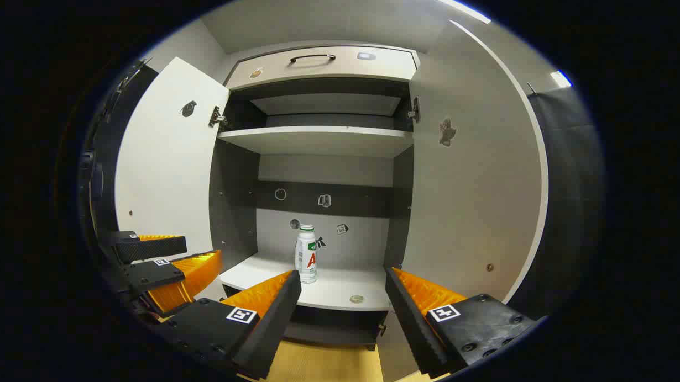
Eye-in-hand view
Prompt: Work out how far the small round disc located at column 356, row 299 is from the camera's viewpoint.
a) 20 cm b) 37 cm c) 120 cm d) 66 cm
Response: b) 37 cm

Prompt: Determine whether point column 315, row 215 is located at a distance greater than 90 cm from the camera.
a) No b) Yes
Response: a) No

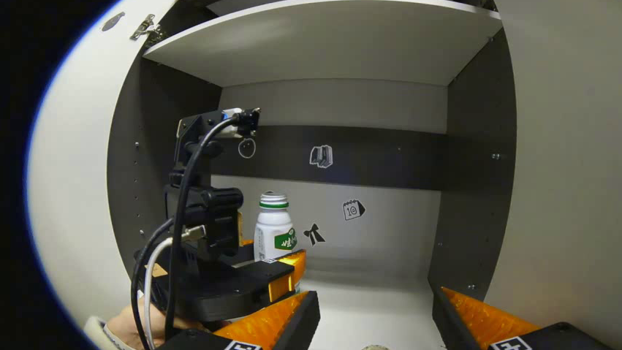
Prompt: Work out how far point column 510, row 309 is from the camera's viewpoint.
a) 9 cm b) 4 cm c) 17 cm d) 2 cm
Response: a) 9 cm

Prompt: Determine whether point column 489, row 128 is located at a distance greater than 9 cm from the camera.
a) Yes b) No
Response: a) Yes

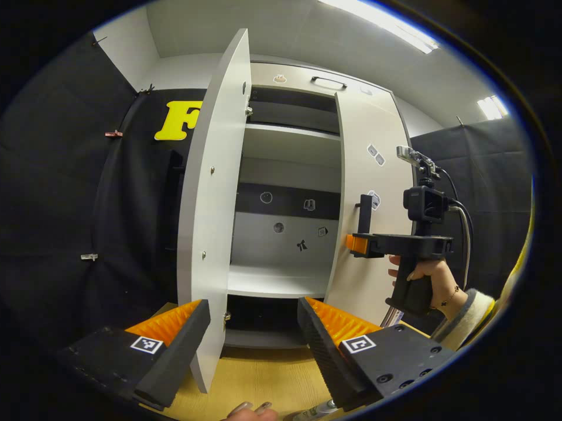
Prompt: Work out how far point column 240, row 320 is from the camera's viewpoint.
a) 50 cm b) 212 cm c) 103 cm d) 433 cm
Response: a) 50 cm

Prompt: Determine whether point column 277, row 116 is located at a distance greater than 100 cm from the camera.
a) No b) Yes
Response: a) No

